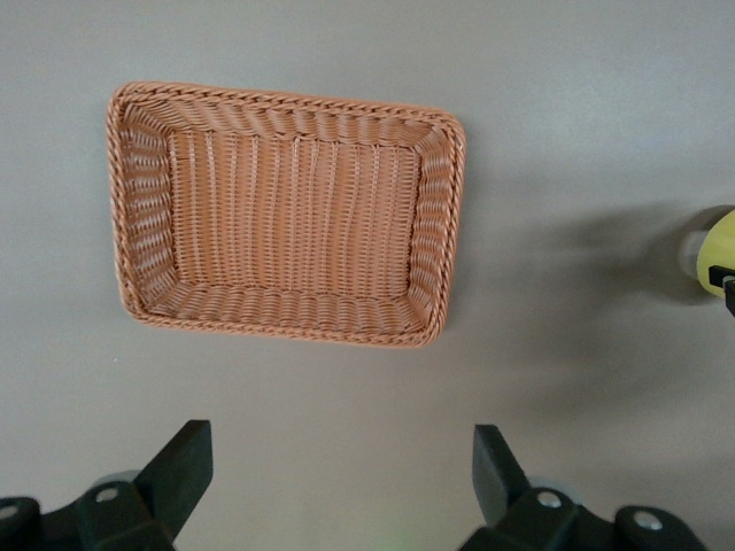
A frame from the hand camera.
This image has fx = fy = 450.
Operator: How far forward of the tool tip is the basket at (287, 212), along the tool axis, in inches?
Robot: Still 13.7 inches.
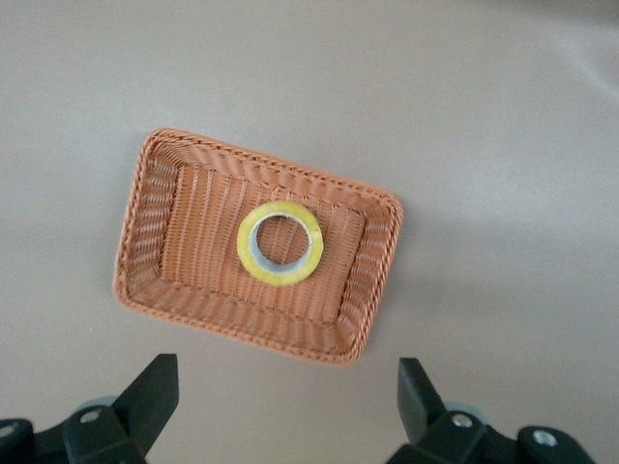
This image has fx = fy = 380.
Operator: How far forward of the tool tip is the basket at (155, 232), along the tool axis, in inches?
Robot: Still 14.3 inches.
